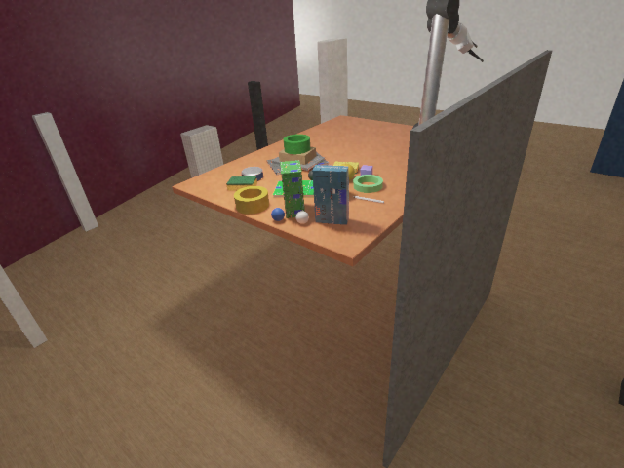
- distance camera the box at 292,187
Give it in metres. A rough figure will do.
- 1.1 m
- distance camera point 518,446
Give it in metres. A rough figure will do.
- 1.4 m
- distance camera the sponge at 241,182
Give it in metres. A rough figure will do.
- 1.4 m
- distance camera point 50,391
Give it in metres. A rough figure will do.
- 1.7 m
